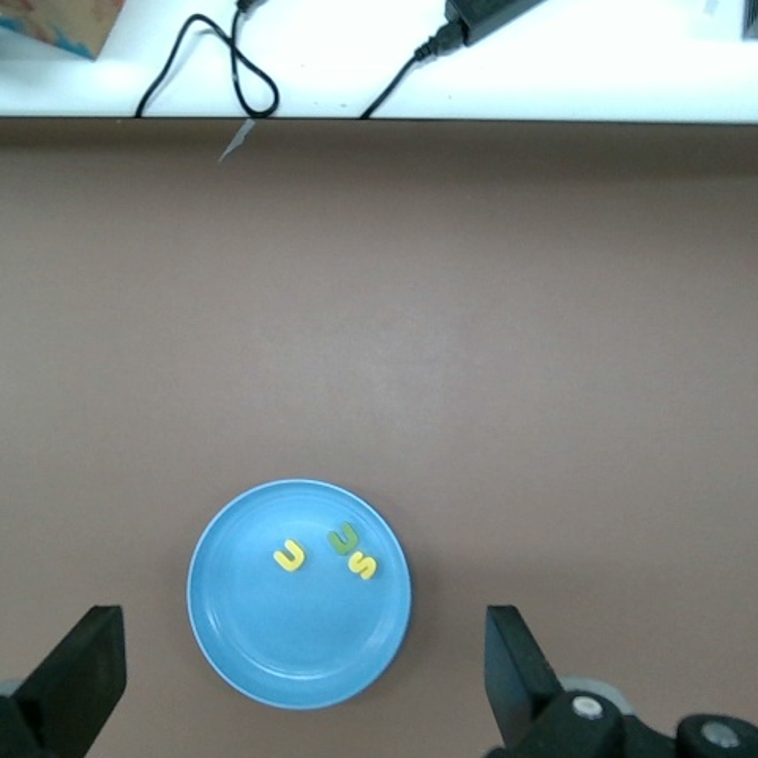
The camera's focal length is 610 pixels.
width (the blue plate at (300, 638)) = 197 mm
